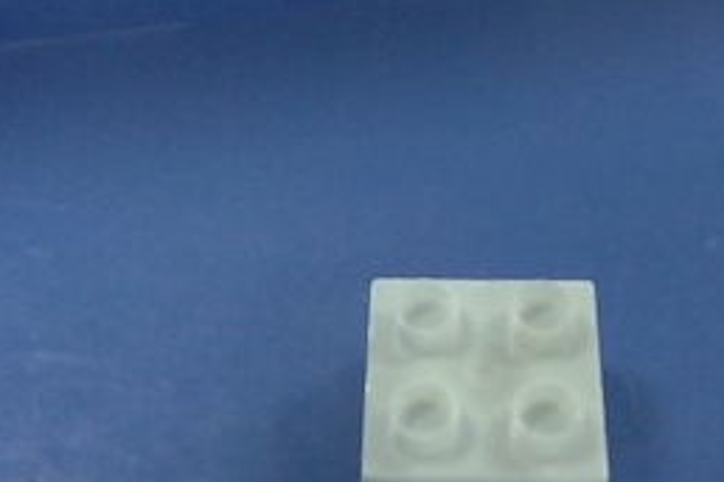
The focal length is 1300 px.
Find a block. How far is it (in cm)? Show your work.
Position in the image: (478, 368)
Edges: (366, 389), (599, 389)
Size in pixels = 599 - 366 = 233 px
Physical size ~ 3.1 cm
Depth = focal length * physical size / size in pixels = 1300 * 3.1 / 233 = 17.3 cm
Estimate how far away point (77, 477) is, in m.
0.190
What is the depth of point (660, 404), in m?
0.195
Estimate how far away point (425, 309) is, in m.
0.181
